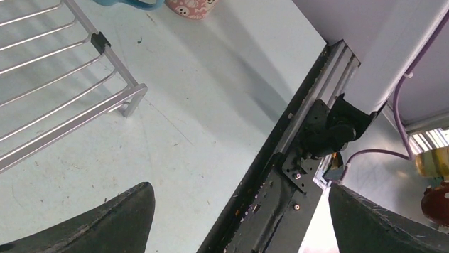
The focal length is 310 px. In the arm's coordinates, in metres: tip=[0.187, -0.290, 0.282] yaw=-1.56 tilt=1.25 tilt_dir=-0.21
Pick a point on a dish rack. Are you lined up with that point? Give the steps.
Dish rack: pixel (23, 74)
Spot straight below the gripper: (118, 225)
Offset right in the picture ≈ -0.125 m
Offset up in the picture ≈ 0.167 m
Picture right, in the arm's axes = (cos(yaw), sin(yaw)) = (cos(-1.56), sin(-1.56)) = (0.011, -1.000)
Picture up, in the arm's axes = (-sin(yaw), cos(yaw)) = (1.000, 0.011)
Move = offset right * picture right + offset up * picture up = -0.125 * (0.011, -1.000) + 0.167 * (1.000, 0.011) = (0.166, 0.127) m
Goal = tip + move = (0.187, -0.290) + (0.166, 0.127) = (0.353, -0.163) m
Length of the move = sqrt(0.166^2 + 0.127^2) = 0.209 m
Lined up (within 0.02 m)? 0.209 >= 0.02, so no
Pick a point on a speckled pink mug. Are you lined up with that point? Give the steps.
Speckled pink mug: pixel (190, 5)
Spot straight below the gripper: (118, 225)
Offset right in the picture ≈ 0.060 m
Offset up in the picture ≈ 0.328 m
Picture right, in the arm's axes = (cos(yaw), sin(yaw)) = (cos(-1.56), sin(-1.56)) = (0.011, -1.000)
Picture up, in the arm's axes = (-sin(yaw), cos(yaw)) = (1.000, 0.011)
Move = offset right * picture right + offset up * picture up = 0.060 * (0.011, -1.000) + 0.328 * (1.000, 0.011) = (0.329, -0.056) m
Goal = tip + move = (0.187, -0.290) + (0.329, -0.056) = (0.516, -0.346) m
Length of the move = sqrt(0.329^2 + (-0.056)^2) = 0.334 m
Lined up (within 0.02 m)? 0.334 >= 0.02, so no
